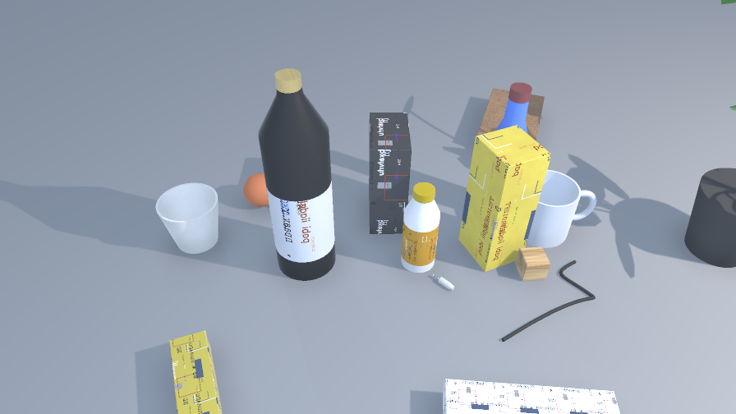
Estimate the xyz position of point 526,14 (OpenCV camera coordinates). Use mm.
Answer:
(455, -551, 1544)

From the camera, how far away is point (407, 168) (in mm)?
782

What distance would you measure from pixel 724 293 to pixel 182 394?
752 millimetres

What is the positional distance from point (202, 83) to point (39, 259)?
564 millimetres

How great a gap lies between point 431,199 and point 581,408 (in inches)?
12.18

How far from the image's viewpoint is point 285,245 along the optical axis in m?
0.75

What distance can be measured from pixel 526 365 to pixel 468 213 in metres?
0.23

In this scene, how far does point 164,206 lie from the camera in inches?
32.31

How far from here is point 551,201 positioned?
0.89 meters

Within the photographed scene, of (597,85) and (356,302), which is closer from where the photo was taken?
(356,302)

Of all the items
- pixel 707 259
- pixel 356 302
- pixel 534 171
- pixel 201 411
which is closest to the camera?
pixel 201 411

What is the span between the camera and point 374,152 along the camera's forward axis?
76.2 cm

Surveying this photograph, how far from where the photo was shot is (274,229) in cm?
75.4

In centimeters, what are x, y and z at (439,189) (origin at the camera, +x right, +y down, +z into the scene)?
(12.6, -3.1, 95.5)

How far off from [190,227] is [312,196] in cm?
21.2

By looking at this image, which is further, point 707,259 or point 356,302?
point 707,259

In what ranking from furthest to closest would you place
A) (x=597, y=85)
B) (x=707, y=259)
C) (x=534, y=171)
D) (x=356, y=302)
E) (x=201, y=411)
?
(x=597, y=85) > (x=707, y=259) > (x=356, y=302) > (x=534, y=171) > (x=201, y=411)

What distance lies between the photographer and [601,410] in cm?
60.8

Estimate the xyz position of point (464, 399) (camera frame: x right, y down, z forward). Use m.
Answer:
(0.110, 0.220, 0.617)

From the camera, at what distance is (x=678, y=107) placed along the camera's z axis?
1.17 m

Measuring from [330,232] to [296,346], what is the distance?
0.16 m

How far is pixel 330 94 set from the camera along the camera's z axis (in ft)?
3.94
